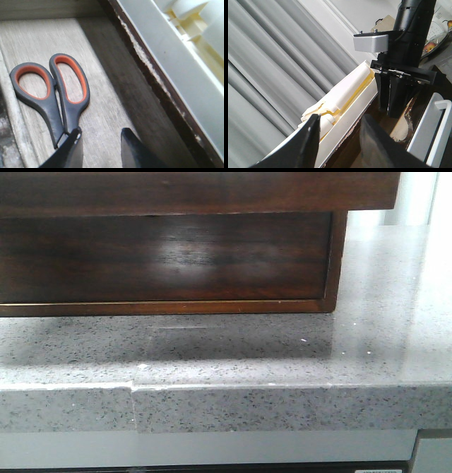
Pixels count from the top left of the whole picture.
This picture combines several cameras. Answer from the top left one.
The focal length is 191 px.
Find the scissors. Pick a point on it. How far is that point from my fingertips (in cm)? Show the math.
Where the fingertips would meet: pixel (104, 141), depth ≈ 11.7 cm
Scissors: pixel (52, 91), depth ≈ 19.3 cm
Ahead = object depth - fingertip depth = 19.3 - 11.7 = 7.6 cm
Right of the fingertips ≈ -5.2 cm
Down from the fingertips ≈ -3.0 cm
Distance = sqrt(ahead^2 + right^2 + down^2) = sqrt(7.6^2 + (-5.2)^2 + (-3.0)^2) = 9.7 cm
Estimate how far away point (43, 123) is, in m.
0.182
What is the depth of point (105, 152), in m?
0.187
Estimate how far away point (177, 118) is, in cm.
14.3
